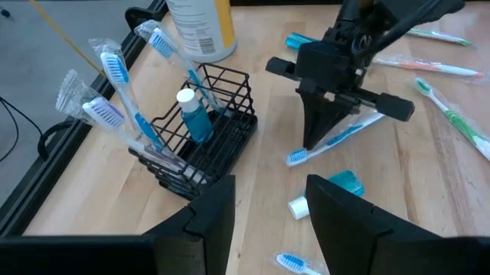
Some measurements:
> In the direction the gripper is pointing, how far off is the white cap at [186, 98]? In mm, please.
around 197 millimetres
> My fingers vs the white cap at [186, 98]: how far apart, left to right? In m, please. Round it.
left: 0.08 metres
